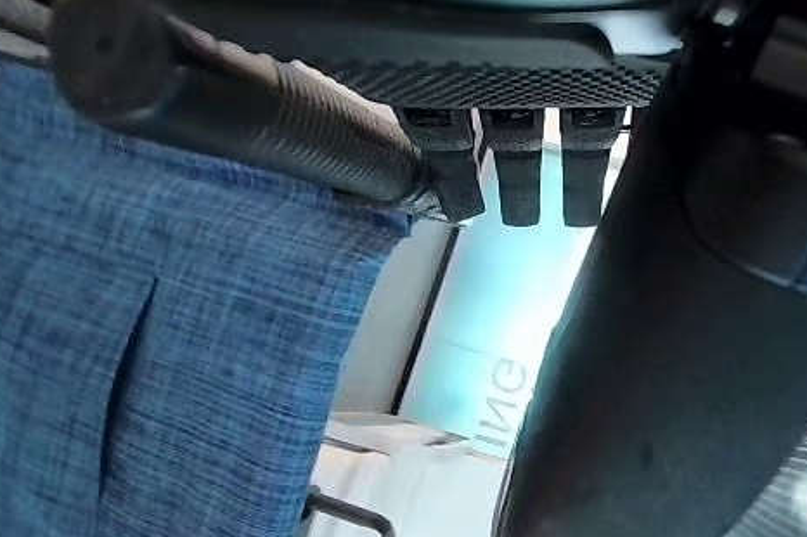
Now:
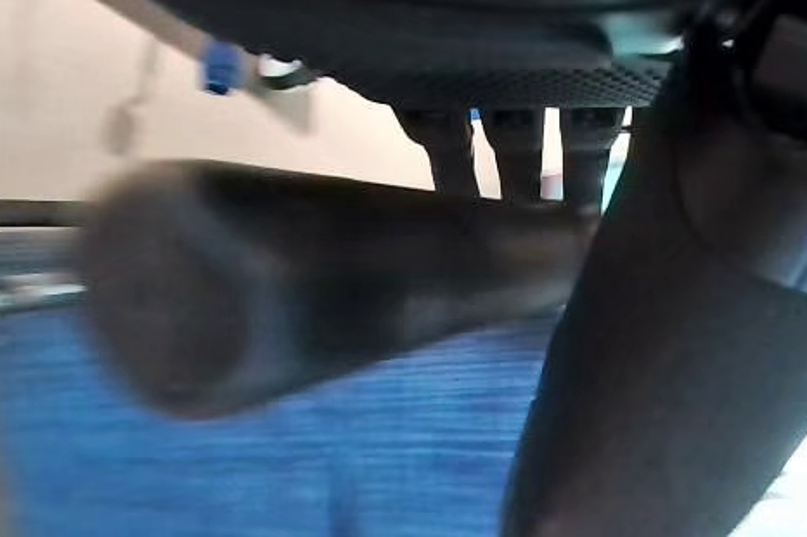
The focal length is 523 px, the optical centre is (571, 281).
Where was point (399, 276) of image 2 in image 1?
[239, 130]
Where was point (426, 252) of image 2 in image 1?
[265, 125]
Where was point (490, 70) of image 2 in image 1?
on the gripper
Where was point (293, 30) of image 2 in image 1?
on the gripper
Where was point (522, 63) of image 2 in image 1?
on the gripper
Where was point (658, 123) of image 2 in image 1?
on the gripper
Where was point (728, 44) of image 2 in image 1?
on the gripper
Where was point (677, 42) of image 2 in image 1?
on the gripper
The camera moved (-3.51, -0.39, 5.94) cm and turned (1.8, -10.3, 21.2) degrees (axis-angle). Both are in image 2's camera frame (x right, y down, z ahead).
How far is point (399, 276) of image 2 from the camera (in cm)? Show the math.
Same point in image 1: (239, 130)
Lens distortion: small
Corrected for the turn = (239, 130) rotated by (-1.8, 10.3, -21.2) degrees = (333, 262)
Shift in x = 333 - 399 = -66 px
Pixels from centre = 333 - 571 = -238 px
Depth = (focal length * move right - pixels from centre * move ahead) / shift = (523 * (-3.51) - (-238) * 5.94) / (-66) = (-1835.73 - (-1413.72)) / (-66) = -422.01 / (-66) = 6.4 cm
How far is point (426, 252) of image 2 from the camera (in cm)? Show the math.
Same point in image 1: (265, 125)
Lens distortion: small
Corrected for the turn = (265, 125) rotated by (-1.8, 10.3, -21.2) degrees = (351, 249)
Shift in x = 351 - 426 = -75 px
Pixels from centre = 351 - 571 = -220 px
Depth = (focal length * move right - pixels from centre * move ahead) / shift = (523 * (-3.51) - (-220) * 5.94) / (-75) = (-1835.73 - (-1306.8)) / (-75) = -528.93 / (-75) = 7.1 cm
